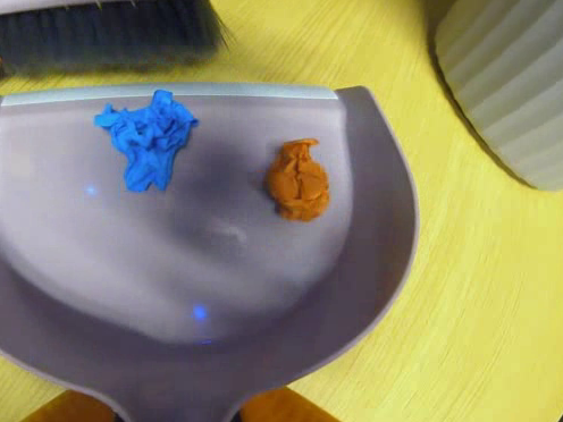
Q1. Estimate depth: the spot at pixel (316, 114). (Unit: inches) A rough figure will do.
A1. 7 in

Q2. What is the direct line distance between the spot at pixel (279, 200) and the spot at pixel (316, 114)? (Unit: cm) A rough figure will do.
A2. 6 cm

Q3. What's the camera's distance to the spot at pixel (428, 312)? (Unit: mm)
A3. 193 mm

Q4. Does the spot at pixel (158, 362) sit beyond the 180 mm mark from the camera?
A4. nope

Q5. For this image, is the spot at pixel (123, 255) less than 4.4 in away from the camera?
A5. nope

